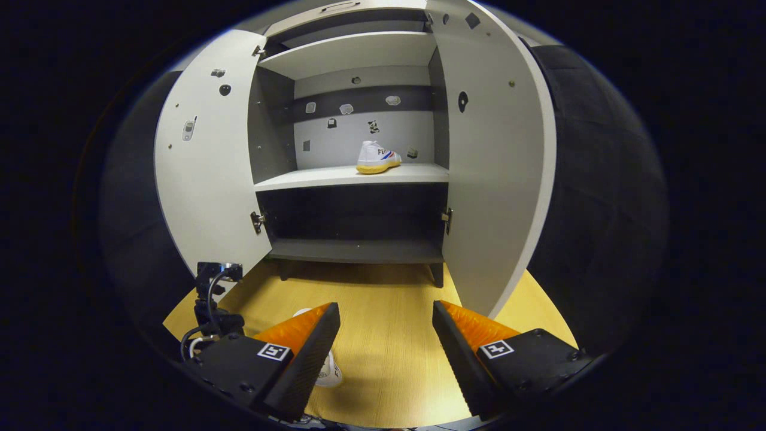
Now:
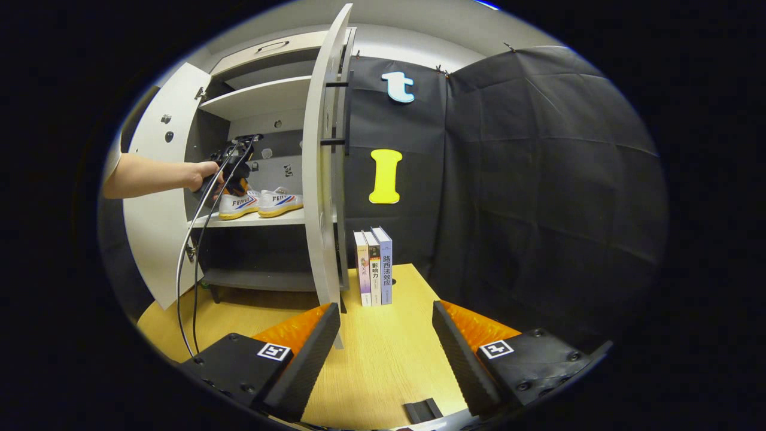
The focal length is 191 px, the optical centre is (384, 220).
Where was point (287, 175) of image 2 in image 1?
[372, 132]
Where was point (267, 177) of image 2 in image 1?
[348, 134]
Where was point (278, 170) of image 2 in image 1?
[361, 126]
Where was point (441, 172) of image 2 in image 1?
hidden
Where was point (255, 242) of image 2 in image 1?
[332, 208]
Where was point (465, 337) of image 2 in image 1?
on the gripper
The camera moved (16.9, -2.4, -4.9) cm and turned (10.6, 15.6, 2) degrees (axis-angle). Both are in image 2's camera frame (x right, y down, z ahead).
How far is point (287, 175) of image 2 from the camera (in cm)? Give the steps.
In image 1: (372, 132)
Lens distortion: too large to triangulate
Depth ≈ 64.0 cm
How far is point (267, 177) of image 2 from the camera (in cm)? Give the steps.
In image 1: (348, 134)
Lens distortion: too large to triangulate
Depth ≈ 62.3 cm
